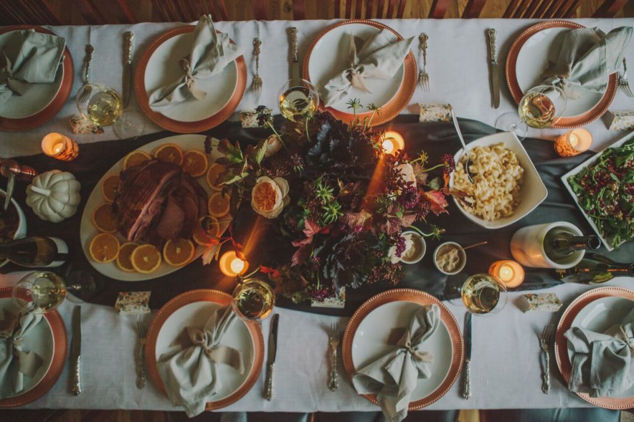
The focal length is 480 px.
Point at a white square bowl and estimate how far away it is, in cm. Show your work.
Position in the image: (526, 190)
Edges: (500, 133), (517, 220)
Size in pixels = sqrt((517 - 500)^2 + (220 - 133)^2) = 89 px
True size ≈ 23.5 cm
Distance from the camera = focal length * true size / size in pixels = 480 * 23.5 / 89 = 126.7 cm
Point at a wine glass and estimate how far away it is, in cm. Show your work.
Position in the image: (45, 291)
Edges: (12, 297), (93, 282)
Size in pixels = sqrt((93 - 12)^2 + (297 - 282)^2) = 82 px
True size ≈ 21.7 cm
Distance from the camera = focal length * true size / size in pixels = 480 * 21.7 / 82 = 127.0 cm
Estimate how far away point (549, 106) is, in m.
1.331
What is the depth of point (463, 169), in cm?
128.0
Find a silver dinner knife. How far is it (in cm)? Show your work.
Position in the image: (76, 352)
Edges: (76, 395), (77, 306)
Size in pixels = sqrt((77 - 76)^2 + (395 - 306)^2) = 89 px
True size ≈ 23.9 cm
Distance from the camera = focal length * true size / size in pixels = 480 * 23.9 / 89 = 128.9 cm
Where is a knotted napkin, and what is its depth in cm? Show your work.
Position in the image: (199, 363)
Edges: (175, 405), (231, 309)
Size in pixels = sqrt((231 - 175)^2 + (405 - 309)^2) = 111 px
True size ≈ 28.8 cm
Distance from the camera = focal length * true size / size in pixels = 480 * 28.8 / 111 = 124.5 cm
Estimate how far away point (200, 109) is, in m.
1.359
